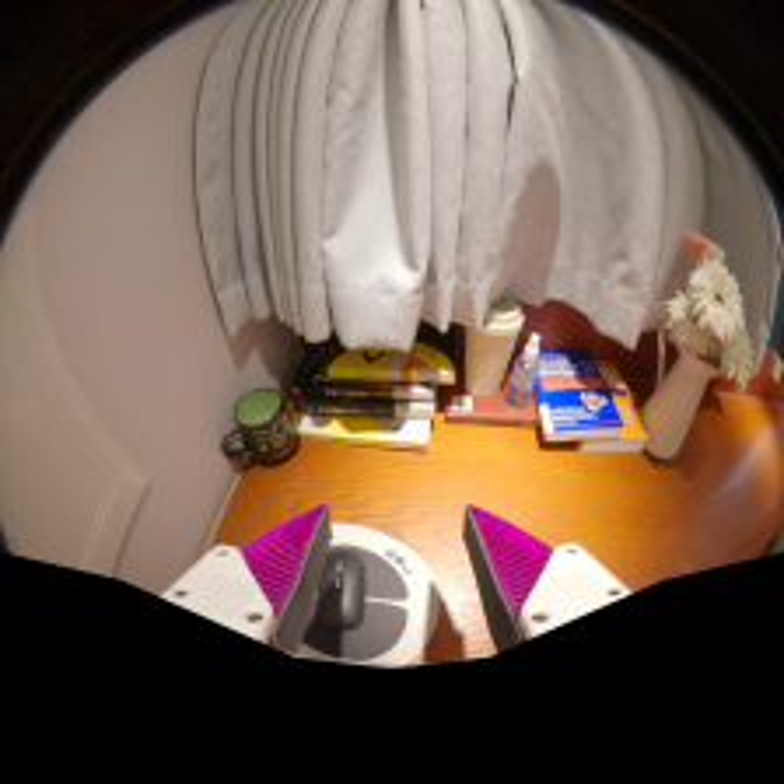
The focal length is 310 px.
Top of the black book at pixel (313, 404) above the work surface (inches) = 2.2
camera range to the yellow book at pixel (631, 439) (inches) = 15.7
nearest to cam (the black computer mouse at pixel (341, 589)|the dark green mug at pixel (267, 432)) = black computer mouse
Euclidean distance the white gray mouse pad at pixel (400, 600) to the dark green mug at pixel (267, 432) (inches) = 11.3
